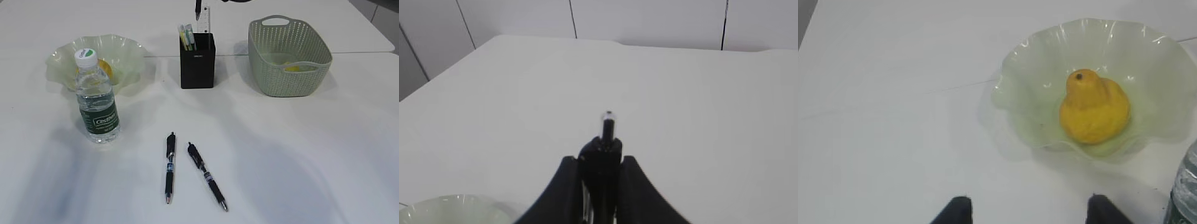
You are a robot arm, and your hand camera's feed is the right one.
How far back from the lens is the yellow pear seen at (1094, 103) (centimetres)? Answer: Depth: 37.2 cm.
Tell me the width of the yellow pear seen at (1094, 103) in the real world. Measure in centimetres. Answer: 7.1 cm wide.
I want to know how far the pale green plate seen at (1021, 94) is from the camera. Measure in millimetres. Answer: Estimated at 450 mm.
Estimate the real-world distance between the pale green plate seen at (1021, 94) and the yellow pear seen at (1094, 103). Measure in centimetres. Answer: Straight line: 10.7 cm.
